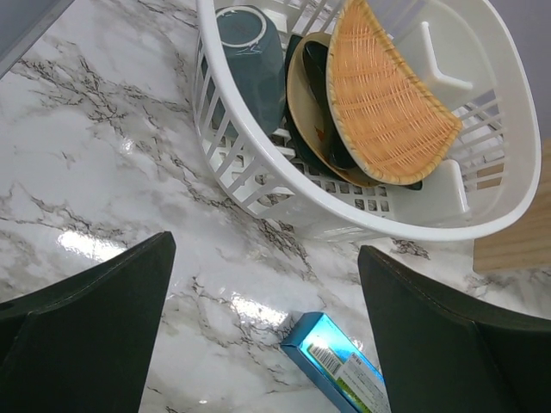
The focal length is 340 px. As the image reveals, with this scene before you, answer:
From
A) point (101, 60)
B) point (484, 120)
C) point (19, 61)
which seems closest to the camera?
point (19, 61)

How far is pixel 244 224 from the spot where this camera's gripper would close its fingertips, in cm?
23.6

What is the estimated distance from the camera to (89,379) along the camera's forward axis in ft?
0.279

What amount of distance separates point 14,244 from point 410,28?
52.9 centimetres

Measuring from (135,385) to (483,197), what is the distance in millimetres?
412

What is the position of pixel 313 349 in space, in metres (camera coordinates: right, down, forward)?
(0.036, 0.140, 0.337)

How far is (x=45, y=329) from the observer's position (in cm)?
7.0

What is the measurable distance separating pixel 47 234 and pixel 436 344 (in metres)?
0.332

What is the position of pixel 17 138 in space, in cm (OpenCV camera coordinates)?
(-24.2, -6.7, 31.0)

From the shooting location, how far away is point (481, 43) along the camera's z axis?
0.447 m

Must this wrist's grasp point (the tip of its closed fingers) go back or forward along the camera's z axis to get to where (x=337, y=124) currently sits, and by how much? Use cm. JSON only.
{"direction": "forward", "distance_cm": 17.9}

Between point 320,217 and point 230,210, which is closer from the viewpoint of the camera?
point 320,217

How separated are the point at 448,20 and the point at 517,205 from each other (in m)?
0.273

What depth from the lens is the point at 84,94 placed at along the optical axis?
346 millimetres

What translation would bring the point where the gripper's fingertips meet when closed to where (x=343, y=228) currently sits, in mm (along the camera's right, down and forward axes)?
(66, -2, 160)

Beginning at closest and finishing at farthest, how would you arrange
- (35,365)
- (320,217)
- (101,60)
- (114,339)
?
1. (35,365)
2. (114,339)
3. (320,217)
4. (101,60)

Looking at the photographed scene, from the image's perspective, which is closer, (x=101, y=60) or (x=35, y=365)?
(x=35, y=365)

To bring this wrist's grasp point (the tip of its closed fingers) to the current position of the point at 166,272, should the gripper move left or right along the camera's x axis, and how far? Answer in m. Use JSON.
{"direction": "left", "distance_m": 0.041}

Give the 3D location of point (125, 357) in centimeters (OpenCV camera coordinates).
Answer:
(-4.8, 4.6, 10.4)

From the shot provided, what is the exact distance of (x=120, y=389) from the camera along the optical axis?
0.330ft

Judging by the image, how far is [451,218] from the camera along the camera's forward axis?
1.301 ft

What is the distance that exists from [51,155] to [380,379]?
0.402m

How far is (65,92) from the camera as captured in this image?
1.111 feet

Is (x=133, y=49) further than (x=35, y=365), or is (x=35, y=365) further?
(x=133, y=49)

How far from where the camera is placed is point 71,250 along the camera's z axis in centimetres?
30.6

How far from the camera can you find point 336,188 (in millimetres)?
444

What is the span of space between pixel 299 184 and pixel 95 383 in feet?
0.558
